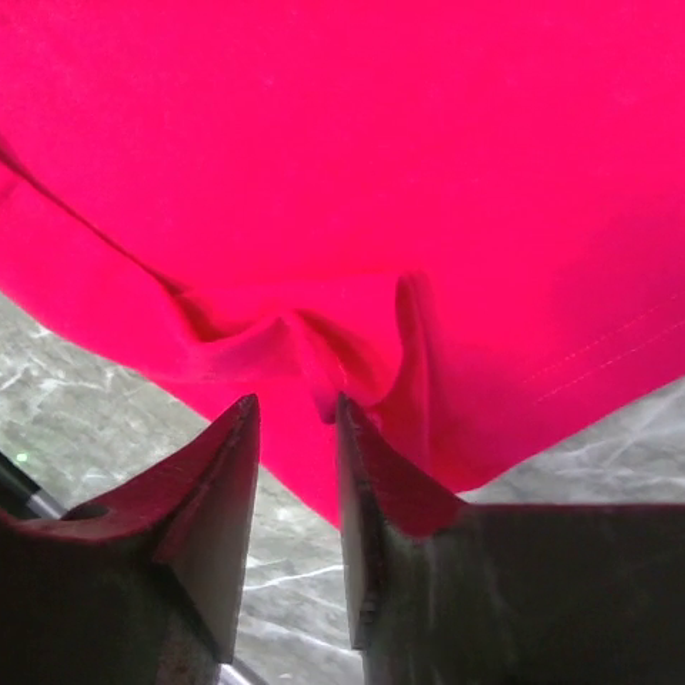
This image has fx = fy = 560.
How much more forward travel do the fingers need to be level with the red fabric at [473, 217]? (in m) 0.038 meters
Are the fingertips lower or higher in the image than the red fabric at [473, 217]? lower
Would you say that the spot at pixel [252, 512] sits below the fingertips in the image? yes
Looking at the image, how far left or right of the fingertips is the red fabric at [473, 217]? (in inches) 1.8 inches to the right
